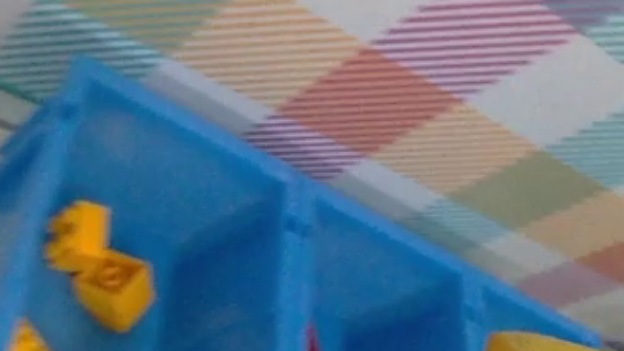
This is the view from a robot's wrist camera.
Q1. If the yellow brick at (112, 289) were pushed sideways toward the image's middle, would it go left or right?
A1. right

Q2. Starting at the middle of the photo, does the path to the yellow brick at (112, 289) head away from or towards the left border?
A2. towards

